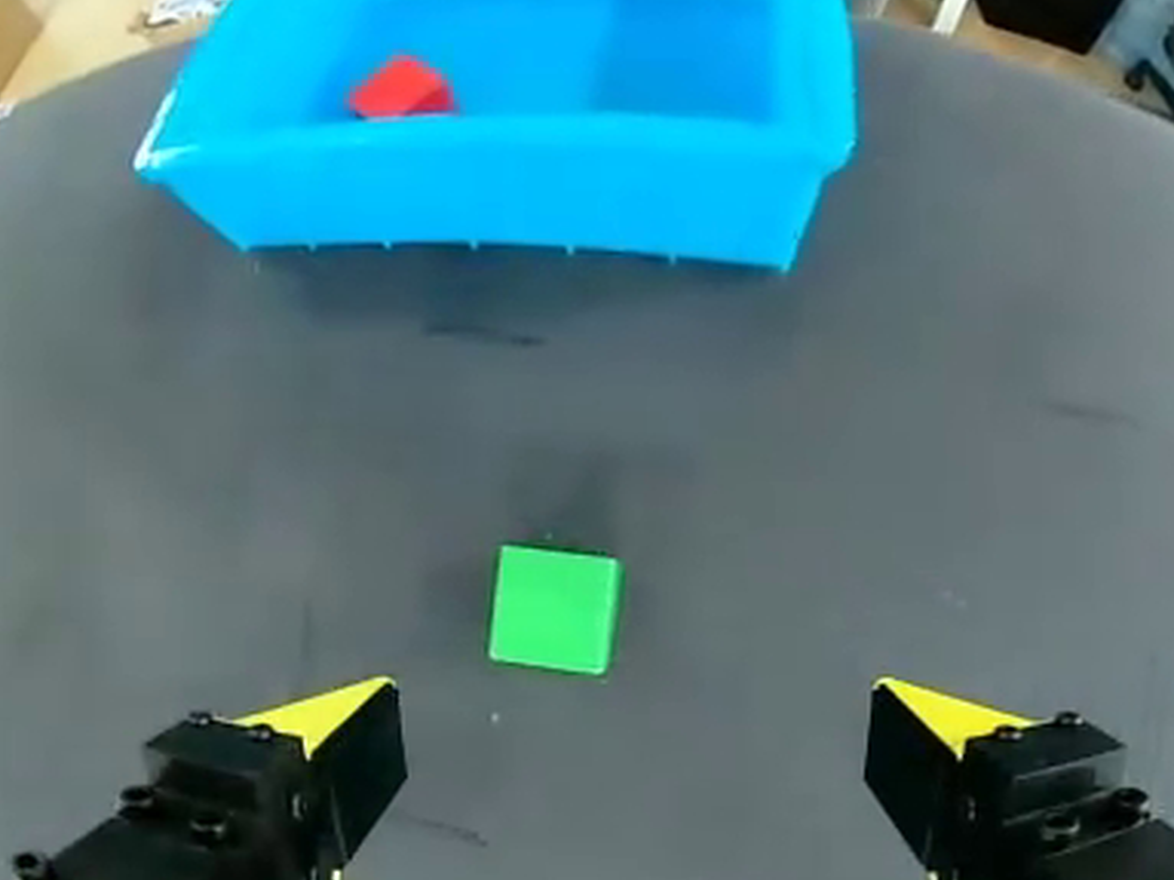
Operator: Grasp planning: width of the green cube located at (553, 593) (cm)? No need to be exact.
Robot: 3 cm
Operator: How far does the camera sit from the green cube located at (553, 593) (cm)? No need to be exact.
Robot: 16 cm
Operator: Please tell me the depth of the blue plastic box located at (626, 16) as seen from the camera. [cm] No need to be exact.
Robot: 23 cm
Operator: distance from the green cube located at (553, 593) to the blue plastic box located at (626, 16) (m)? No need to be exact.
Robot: 0.24 m
